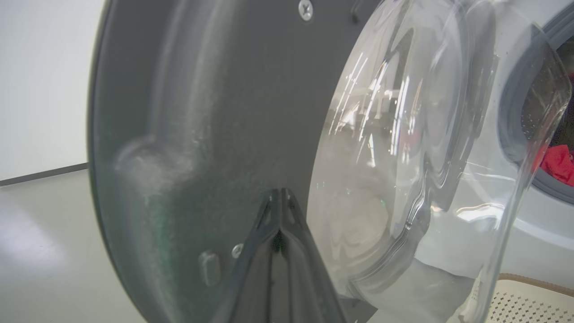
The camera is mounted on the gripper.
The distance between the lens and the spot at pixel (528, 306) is 424 millimeters.
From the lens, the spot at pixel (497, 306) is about 460 millimeters away.
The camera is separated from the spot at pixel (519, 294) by 425 millimeters.
